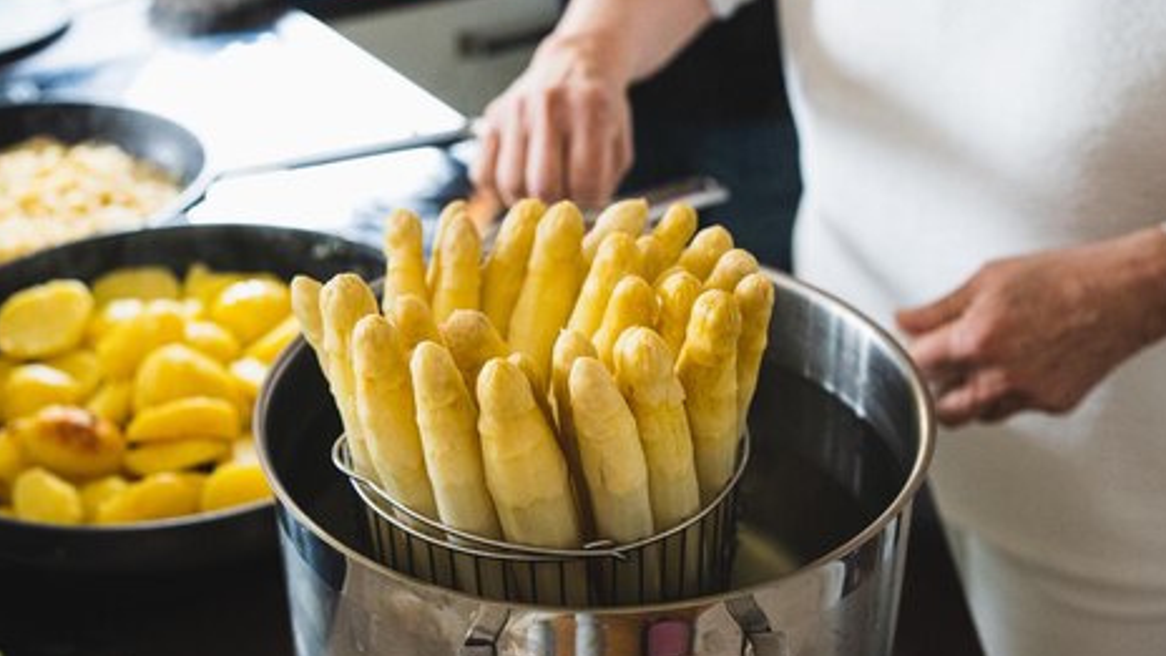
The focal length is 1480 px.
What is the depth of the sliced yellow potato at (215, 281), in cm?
109.4
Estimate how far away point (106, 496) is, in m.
0.889
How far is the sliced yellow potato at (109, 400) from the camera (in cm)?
96.0
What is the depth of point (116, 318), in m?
1.024
